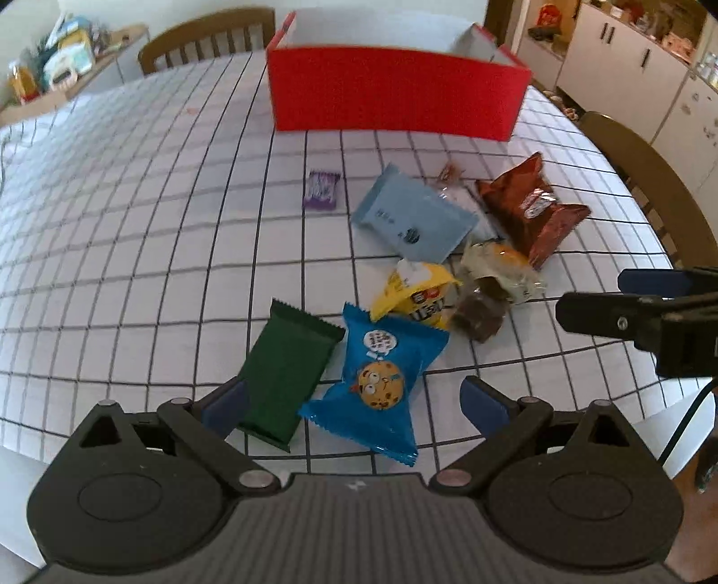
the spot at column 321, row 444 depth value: 185 mm
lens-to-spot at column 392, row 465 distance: 179 mm
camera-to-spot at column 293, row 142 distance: 329 mm
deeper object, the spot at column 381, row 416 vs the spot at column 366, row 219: the spot at column 366, row 219
